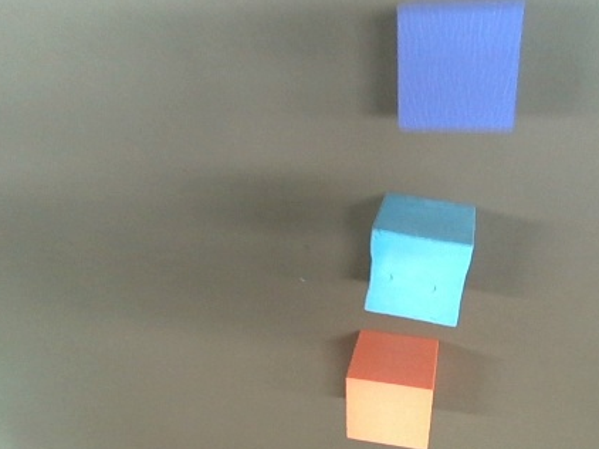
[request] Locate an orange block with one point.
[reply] <392, 388>
